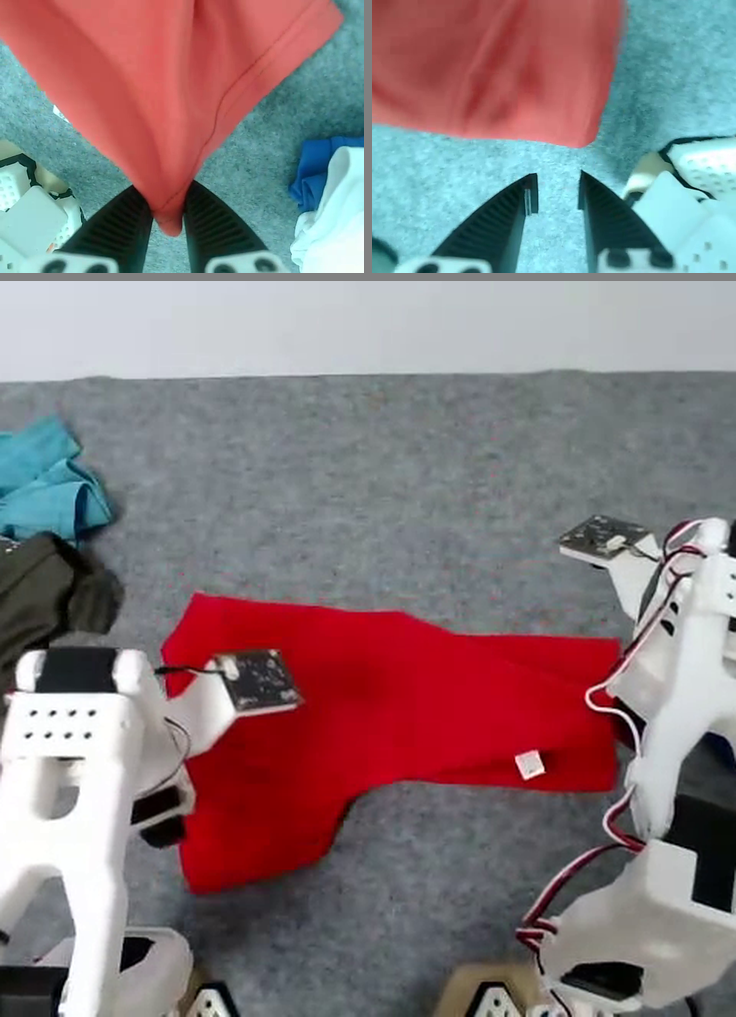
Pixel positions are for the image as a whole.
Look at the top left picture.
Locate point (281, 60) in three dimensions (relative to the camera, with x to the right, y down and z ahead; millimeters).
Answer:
(51, -41, 138)

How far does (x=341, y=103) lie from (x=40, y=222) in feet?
0.79

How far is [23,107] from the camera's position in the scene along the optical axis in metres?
0.20

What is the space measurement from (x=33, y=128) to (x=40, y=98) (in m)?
0.03

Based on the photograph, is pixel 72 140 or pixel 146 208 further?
pixel 72 140

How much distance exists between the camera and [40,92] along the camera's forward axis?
0.19 metres

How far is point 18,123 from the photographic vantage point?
0.21 m

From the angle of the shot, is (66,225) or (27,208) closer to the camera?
(27,208)

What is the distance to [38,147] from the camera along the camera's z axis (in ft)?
0.71

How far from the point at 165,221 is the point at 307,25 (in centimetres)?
11.9

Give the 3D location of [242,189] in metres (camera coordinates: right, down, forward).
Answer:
(0.045, 0.043, 0.208)

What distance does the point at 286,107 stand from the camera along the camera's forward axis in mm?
169

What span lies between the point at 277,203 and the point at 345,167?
7.6cm

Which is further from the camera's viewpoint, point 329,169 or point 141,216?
point 329,169

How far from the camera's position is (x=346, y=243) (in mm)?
152

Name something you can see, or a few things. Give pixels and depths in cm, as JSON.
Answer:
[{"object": "white shirt", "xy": [336, 216], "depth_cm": 15.0}, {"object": "red cloth", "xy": [169, 219], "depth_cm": 12.2}, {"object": "blue shirt", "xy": [315, 164], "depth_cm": 16.8}]

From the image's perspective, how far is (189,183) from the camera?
0.414ft

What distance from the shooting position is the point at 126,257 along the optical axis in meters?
0.08
